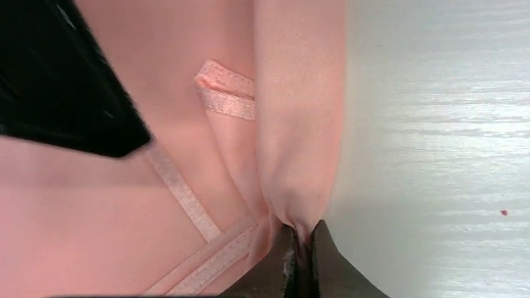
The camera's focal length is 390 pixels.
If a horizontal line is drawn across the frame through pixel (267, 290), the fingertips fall above it.
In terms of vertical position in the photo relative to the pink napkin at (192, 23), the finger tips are further down.
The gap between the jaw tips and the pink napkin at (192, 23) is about 10 centimetres.
